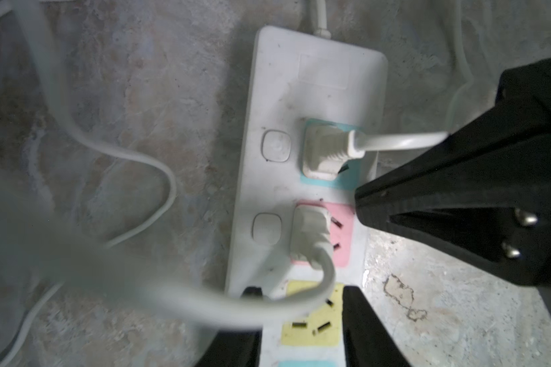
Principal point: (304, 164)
(1) How would the fingertips need to move, in cm along the camera axes x right, y up, z backward, to reach the power strip? Give x, y, z.
Solution: (0.7, 9.7, -2.8)
(2) Give the coordinates of the white plug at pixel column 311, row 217 relative to where the fingertips meet when the gripper is closed, in cm, camera axes x right, y up, z backward.
Solution: (0.4, 2.6, -2.2)
